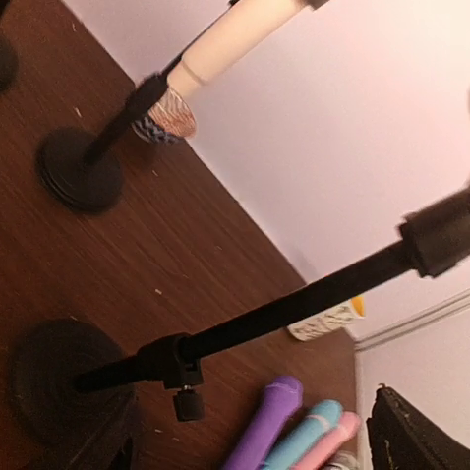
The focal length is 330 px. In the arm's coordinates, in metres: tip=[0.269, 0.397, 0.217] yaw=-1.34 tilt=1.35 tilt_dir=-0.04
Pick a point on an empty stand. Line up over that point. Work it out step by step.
Empty stand: pixel (305, 298)
Going straight down, the gripper lands at: (56, 437)
Gap right in the picture ~ 0.013 m
Gap up in the picture ~ 0.043 m
Picture right, in the arm's axes = (cos(yaw), sin(yaw)) = (cos(-1.34), sin(-1.34)) = (0.229, -0.973)
Picture up, in the arm's axes = (-sin(yaw), cos(yaw)) = (0.973, 0.229)
Move = gap right * picture right + gap up * picture up = 0.013 * (0.229, -0.973) + 0.043 * (0.973, 0.229) = (0.045, -0.003) m
Goal = tip + move = (0.269, 0.397) + (0.045, -0.003) = (0.314, 0.394) m
Length of the move = sqrt(0.045**2 + (-0.003)**2) = 0.045 m
Lined up to begin with (within 0.02 m)? 0.045 >= 0.02, so no
